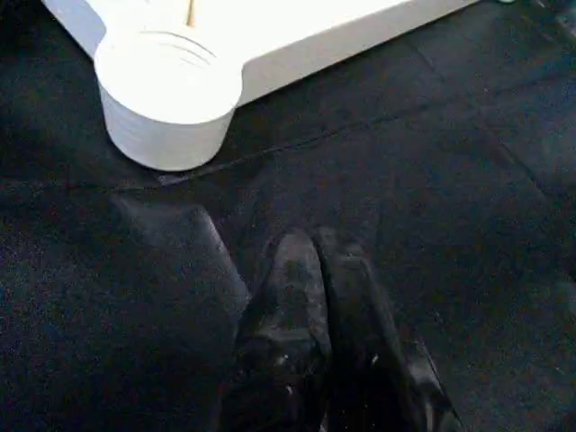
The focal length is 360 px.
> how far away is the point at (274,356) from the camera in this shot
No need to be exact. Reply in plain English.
The distance from the camera to the point at (274,356) is 7 centimeters.
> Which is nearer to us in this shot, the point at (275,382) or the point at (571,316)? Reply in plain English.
When the point at (275,382) and the point at (571,316) are compared by distance to the camera, the closer is the point at (275,382).
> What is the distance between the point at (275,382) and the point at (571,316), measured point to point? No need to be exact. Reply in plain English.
From the point at (275,382) to the point at (571,316) it is 25 centimeters.
